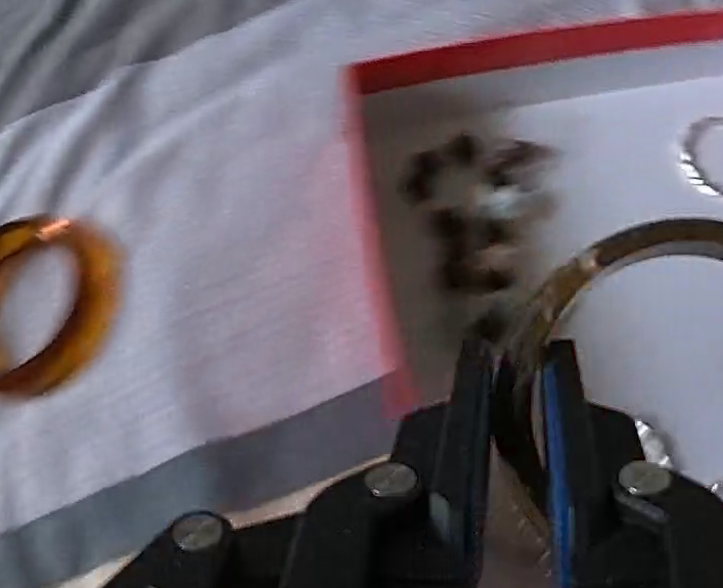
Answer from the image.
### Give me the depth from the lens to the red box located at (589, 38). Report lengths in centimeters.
20.3cm.

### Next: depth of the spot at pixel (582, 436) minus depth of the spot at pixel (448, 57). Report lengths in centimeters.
Approximately -11.8cm.

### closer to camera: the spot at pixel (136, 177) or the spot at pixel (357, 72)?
That's the spot at pixel (357, 72).

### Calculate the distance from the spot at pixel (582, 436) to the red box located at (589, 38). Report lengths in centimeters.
About 17.0cm.

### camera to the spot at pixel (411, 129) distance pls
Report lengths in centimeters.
That's 22.4cm.

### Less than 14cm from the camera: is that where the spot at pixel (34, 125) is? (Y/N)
N.

